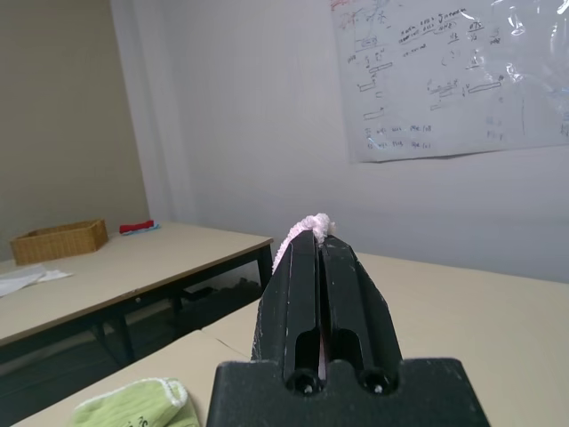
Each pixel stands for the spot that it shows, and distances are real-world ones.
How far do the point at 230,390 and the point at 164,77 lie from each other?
2631 millimetres

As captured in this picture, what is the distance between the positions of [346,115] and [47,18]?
1.859 metres

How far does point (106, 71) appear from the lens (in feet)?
7.322

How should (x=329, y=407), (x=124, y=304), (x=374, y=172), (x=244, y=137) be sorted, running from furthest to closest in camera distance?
(x=244, y=137)
(x=374, y=172)
(x=124, y=304)
(x=329, y=407)

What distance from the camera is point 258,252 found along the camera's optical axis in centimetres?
140.7

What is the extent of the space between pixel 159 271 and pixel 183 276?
4.01 inches

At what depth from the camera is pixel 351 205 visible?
1.535m

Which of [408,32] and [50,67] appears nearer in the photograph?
[408,32]

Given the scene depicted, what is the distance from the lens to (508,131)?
1.044 meters

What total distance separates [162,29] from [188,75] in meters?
0.425

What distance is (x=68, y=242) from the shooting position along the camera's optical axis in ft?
5.368

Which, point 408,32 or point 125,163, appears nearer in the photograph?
point 408,32

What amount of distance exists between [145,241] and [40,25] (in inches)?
55.85

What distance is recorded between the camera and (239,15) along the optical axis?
179.4 centimetres

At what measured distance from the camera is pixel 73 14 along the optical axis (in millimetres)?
2090

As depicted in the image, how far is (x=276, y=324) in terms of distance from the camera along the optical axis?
0.084 m

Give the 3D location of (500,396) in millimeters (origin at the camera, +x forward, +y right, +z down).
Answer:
(487, 307, 255)

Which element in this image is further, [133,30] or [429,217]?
[133,30]

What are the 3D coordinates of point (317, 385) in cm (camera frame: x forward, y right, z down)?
(6.6, 0.7, 3.3)

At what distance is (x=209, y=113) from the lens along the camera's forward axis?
217.1 cm

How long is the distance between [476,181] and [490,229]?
164 millimetres

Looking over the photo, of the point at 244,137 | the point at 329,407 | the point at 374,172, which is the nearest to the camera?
the point at 329,407

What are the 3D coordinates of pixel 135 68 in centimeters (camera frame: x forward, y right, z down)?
(233.3, -97.9, -98.1)
